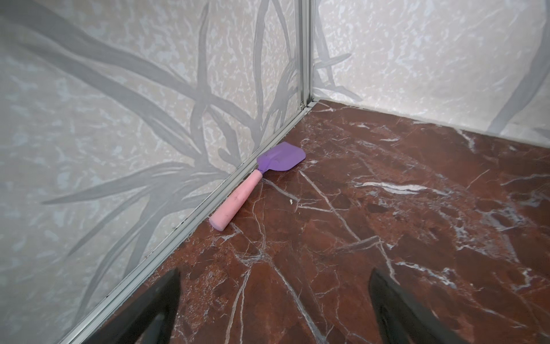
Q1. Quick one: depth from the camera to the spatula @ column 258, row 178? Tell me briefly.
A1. Close to 30.7cm.

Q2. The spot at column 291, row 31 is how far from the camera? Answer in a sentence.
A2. That's 43.0cm.

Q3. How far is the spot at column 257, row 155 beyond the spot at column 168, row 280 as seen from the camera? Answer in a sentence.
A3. It's 37.7cm farther away.

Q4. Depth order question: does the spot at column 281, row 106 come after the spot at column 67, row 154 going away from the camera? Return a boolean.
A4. true

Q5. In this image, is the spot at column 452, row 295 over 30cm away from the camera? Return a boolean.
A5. false

